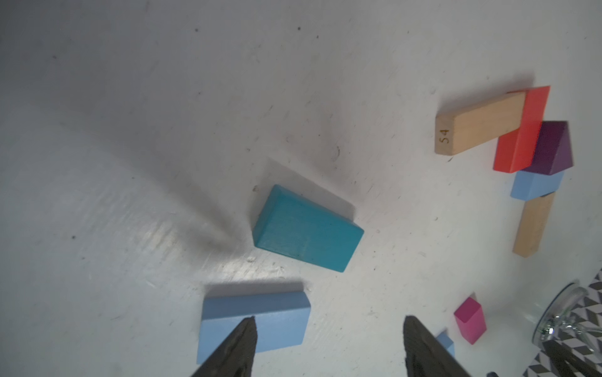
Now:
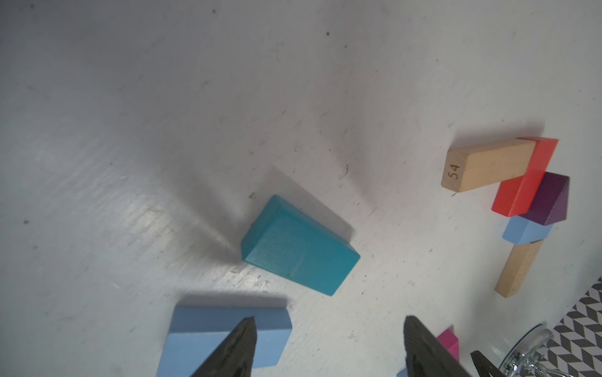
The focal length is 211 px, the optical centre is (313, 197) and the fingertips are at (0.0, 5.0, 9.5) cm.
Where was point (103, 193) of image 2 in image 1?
[130, 204]
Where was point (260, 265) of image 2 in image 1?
[271, 249]
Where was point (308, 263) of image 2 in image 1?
[315, 243]
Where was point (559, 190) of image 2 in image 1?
[559, 137]
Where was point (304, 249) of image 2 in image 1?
[310, 230]
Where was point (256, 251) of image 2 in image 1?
[266, 236]
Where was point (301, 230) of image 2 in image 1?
[303, 212]
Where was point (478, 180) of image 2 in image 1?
[471, 140]
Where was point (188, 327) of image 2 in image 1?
[218, 315]
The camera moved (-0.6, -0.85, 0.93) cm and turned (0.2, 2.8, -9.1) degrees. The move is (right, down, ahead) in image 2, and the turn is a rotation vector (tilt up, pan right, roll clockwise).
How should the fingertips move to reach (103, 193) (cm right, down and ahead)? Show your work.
Same point in image 1: (130, 204)
Lens distortion: small
Corrected for the turn = (130, 204) rotated by (-0.2, -2.8, 9.1) degrees = (112, 174)
Parallax in y = 174 - 193 = -19 px
Pixels from centre = 174 - 197 = -23 px
Depth = (focal length · move down - pixels from centre · move ahead) / parallax = (211 · (-0.85) - (-23) · 0.93) / (-19) = (-179.35 - (-21.39)) / (-19) = -157.96 / (-19) = 8.3 cm
Right of the camera = (x - centre x) · depth / focal length = (103 - 313) · 8.3 / 211 = -8.3 cm
Down from the camera = (y - centre y) · depth / focal length = (193 - 197) · 8.3 / 211 = -0.2 cm
From the fingertips = (right, down, depth) - fingertips = (-8.3, -0.2, 8.3) - (0.0, 5.0, 9.5) = (-8.3, -5.2, -1.2) cm
Would the fingertips close on that exact spot? no
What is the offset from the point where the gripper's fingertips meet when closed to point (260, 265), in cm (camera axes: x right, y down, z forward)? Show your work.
Same point in image 1: (271, 249)
Lens distortion: small
Corrected for the turn = (271, 249) rotated by (-0.2, -2.8, 9.1) degrees = (252, 242)
Parallax in y = 242 - 265 = -23 px
Pixels from centre = 242 - 197 = 45 px
Depth = (focal length · move down - pixels from centre · move ahead) / parallax = (211 · (-0.85) - 45 · 0.93) / (-23) = (-179.35 - 41.85) / (-23) = -221.2 / (-23) = 9.6 cm
Right of the camera ≈ -2.4 cm
Down from the camera ≈ 2.9 cm
From the fingertips = (right, down, depth) - fingertips = (-2.4, 2.9, 9.6) - (0.0, 5.0, 9.5) = (-2.4, -2.1, 0.1) cm
Would the fingertips close on that exact spot? no
